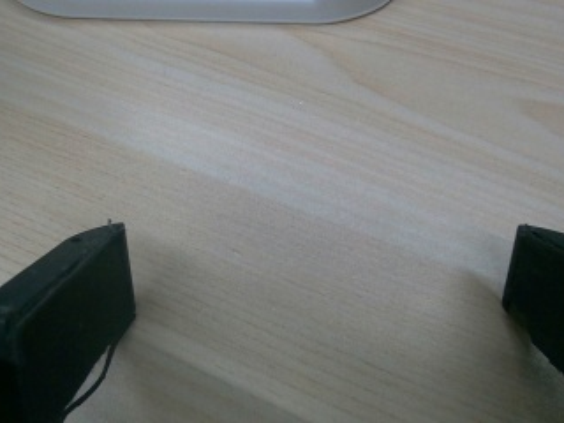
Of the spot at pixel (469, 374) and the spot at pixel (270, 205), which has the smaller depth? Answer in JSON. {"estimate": "spot at pixel (469, 374)"}
